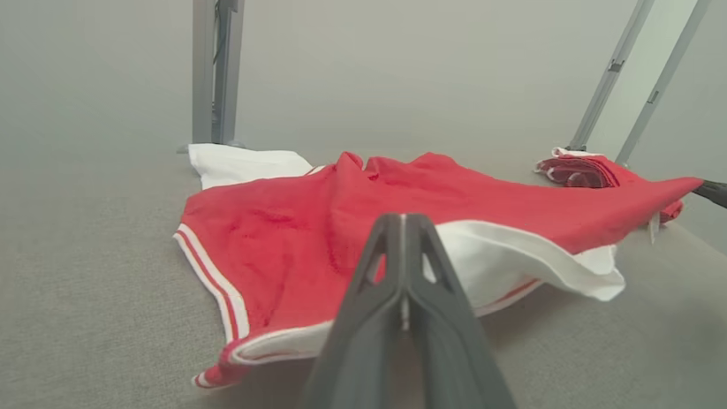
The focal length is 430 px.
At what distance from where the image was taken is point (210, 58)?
70.6cm

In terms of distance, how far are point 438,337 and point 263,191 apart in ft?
1.09

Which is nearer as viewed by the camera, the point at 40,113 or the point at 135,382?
the point at 135,382

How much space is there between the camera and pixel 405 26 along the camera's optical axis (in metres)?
0.81

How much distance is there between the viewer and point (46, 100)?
64.0 cm

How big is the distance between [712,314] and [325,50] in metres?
0.69

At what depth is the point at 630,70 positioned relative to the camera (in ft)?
3.63

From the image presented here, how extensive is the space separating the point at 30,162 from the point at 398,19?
63.5 cm

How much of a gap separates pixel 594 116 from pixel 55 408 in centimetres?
132.1

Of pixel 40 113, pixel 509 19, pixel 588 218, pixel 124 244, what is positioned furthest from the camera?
pixel 509 19

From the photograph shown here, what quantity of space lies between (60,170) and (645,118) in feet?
4.12

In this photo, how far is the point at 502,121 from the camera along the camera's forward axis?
1.05m

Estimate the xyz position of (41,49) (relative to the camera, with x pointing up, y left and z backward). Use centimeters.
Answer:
(20.8, 42.6, -60.5)

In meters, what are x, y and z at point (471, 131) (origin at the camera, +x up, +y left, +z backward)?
(0.180, -0.265, -1.032)

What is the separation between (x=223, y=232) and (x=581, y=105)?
1117 mm

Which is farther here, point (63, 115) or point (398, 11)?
point (398, 11)

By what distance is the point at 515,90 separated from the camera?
101.4 cm

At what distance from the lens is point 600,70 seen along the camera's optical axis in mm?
1095

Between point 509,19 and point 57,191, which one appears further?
point 509,19

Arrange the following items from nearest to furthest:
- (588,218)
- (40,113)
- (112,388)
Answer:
(112,388), (588,218), (40,113)

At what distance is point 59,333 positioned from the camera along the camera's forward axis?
0.871ft

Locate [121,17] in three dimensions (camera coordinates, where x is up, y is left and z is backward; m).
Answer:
(0.260, 0.333, -0.622)

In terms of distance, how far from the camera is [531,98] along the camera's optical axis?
105.4 centimetres
